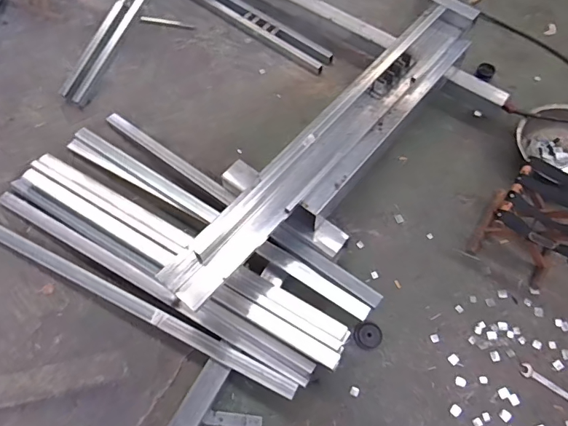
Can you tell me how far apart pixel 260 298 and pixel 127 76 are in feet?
3.72

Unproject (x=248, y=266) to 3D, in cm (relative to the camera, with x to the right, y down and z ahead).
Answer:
(-11.7, 18.1, 142.6)

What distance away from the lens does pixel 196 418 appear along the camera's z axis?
123.5 centimetres

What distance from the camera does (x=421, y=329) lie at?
1.41m

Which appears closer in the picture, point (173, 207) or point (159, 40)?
point (173, 207)

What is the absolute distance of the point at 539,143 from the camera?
1.70m

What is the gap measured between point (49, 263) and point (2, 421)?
49.0 centimetres

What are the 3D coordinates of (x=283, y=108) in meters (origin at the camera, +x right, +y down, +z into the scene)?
(0.001, -0.447, 1.859)

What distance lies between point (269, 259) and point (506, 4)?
1.81 meters

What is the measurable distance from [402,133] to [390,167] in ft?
0.55

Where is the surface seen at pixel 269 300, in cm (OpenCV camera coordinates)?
(-4.6, 27.9, 135.2)

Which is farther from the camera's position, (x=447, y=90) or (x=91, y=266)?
(x=447, y=90)

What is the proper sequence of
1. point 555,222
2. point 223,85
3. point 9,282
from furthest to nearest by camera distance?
point 223,85 → point 9,282 → point 555,222

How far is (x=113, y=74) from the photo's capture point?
183.0 cm

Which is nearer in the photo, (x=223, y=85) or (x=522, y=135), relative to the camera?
(x=522, y=135)

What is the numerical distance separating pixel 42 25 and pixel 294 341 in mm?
1729

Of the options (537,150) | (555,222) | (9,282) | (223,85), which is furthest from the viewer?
(223,85)

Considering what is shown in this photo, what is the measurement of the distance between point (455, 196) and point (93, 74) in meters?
1.54

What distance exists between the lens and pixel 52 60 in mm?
1856

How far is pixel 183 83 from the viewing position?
1.88 metres

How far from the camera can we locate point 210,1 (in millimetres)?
2022

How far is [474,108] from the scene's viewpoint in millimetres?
1742

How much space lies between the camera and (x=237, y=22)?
1990 millimetres
